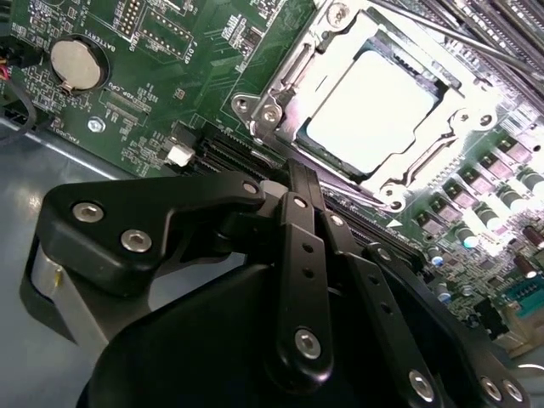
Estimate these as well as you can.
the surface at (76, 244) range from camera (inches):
2.7
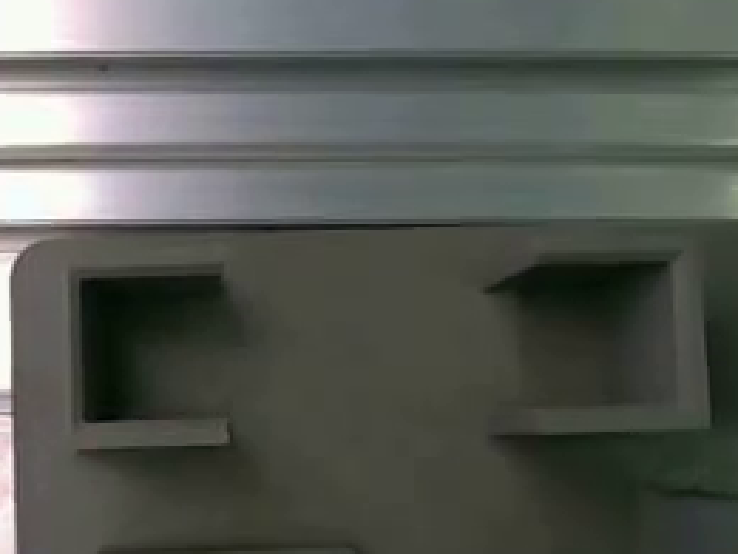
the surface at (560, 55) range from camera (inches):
11.1
